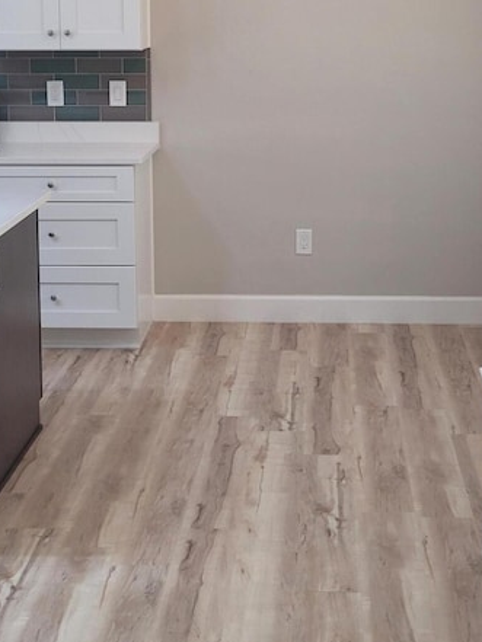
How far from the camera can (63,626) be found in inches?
126

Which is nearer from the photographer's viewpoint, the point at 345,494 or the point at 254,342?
the point at 345,494

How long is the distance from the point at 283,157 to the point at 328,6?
0.70m

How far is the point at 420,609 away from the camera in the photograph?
3283mm

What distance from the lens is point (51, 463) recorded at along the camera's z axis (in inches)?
169

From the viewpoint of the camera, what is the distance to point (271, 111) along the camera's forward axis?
5956 mm

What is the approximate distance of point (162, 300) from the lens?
6184 mm

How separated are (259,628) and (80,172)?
8.98 ft

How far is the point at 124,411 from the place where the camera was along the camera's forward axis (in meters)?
4.84

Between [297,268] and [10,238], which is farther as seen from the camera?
[297,268]

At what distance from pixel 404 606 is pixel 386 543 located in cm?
39

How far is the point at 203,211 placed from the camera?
6.08m

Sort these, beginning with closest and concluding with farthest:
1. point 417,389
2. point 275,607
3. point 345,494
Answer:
point 275,607, point 345,494, point 417,389

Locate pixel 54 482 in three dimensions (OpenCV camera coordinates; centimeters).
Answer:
(-57, 50, 413)

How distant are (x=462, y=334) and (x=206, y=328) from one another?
114cm

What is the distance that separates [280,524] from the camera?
381 cm

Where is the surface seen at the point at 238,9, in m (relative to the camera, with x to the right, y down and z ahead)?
(-0.01, -1.39, 5.86)

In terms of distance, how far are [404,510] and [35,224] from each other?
1552 mm

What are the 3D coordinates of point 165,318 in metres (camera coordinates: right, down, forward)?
(-0.35, -0.01, 6.20)

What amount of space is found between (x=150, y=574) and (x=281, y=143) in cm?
293

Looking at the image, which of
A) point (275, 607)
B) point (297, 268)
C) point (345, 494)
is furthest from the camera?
point (297, 268)

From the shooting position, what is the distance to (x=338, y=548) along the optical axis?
12.0 feet

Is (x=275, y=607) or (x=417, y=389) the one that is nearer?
(x=275, y=607)
